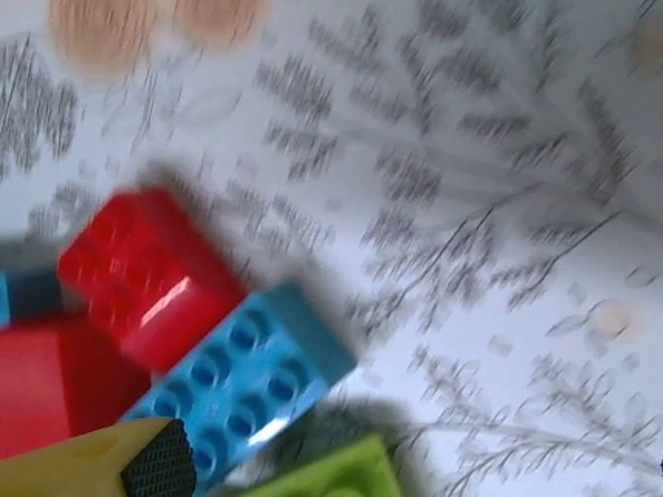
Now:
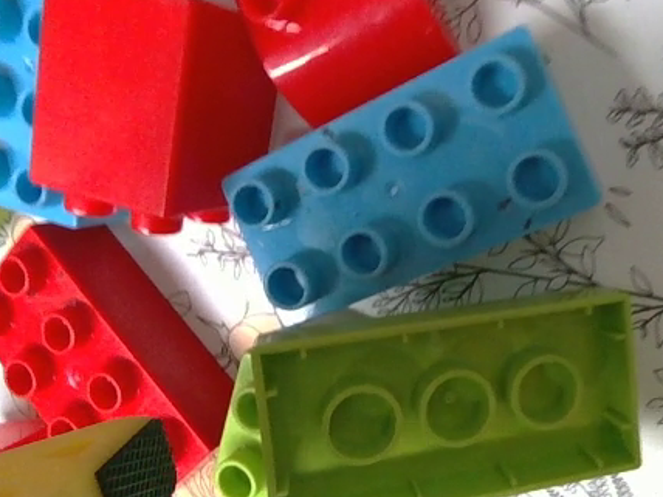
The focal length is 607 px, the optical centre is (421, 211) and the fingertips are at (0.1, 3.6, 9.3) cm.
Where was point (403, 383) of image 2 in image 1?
out of view
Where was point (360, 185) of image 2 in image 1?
[189, 412]
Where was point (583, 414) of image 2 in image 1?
out of view
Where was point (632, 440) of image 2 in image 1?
out of view
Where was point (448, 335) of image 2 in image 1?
out of view
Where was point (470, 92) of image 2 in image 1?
[228, 346]
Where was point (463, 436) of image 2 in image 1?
out of view
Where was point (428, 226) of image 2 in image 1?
[233, 431]
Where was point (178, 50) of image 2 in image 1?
[56, 362]
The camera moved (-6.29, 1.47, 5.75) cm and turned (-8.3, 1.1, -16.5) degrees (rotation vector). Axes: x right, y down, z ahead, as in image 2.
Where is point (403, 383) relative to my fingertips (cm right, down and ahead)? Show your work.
Match in image 1: out of view, so can't triangulate
Estimated depth ≈ 10.3 cm
Right of the camera = (x - centre x) * depth / focal length = (403 - 421) * 10.3 / 607 = -0.3 cm
Down from the camera = (y - centre y) * depth / focal length = (383 - 211) * 10.3 / 607 = 2.9 cm
From the fingertips = (right, down, depth) - fingertips = (-0.3, 2.9, 10.3) - (0.1, 3.6, 9.3) = (-0.4, -0.7, 1.0) cm
Is that point where the fingertips would close? maybe
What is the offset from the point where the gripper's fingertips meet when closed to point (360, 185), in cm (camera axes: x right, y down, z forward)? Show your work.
Match in image 1: (189, 412)
Lens distortion: small
Corrected for the turn = (189, 412) rotated by (8.3, -1.1, 16.5) degrees = (148, 247)
Parallax in x = 148 - 360 = -212 px
Pixels from centre = 148 - 421 = -273 px
Depth = (focal length * move right - pixels from centre * move ahead) / parallax = (607 * (-6.29) - (-273) * 5.75) / (-212) = (-3818.03 - (-1569.75)) / (-212) = -2248.28 / (-212) = 10.6 cm
Right of the camera = (x - centre x) * depth / focal length = (360 - 421) * 10.6 / 607 = -1.1 cm
Down from the camera = (y - centre y) * depth / focal length = (185 - 211) * 10.6 / 607 = -0.5 cm
From the fingertips = (right, down, depth) - fingertips = (-1.1, -0.5, 10.6) - (0.1, 3.6, 9.3) = (-1.2, -4.1, 1.3) cm
Is that point where the fingertips would close? no
